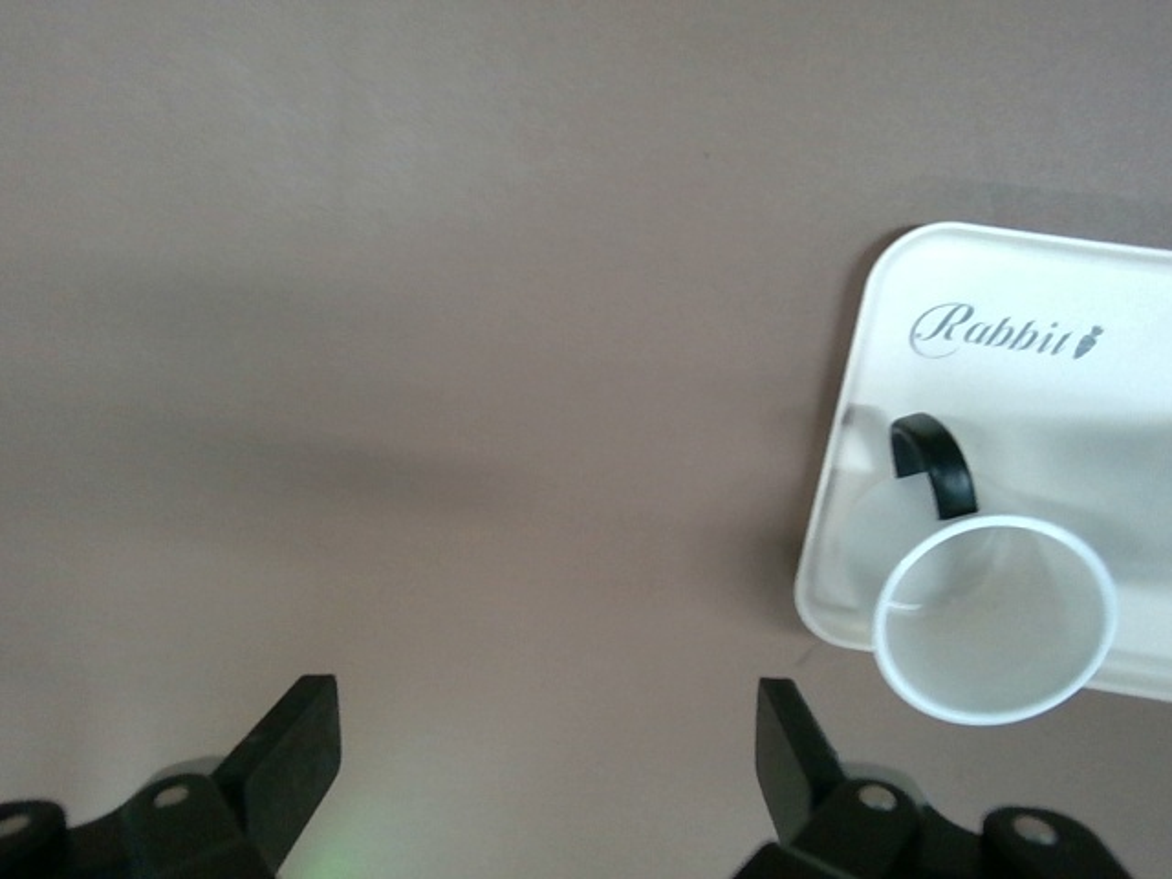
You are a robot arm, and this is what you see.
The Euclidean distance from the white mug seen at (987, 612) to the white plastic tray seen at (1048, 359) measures 12.8 cm.
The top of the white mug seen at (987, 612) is 9.1 cm above the table.
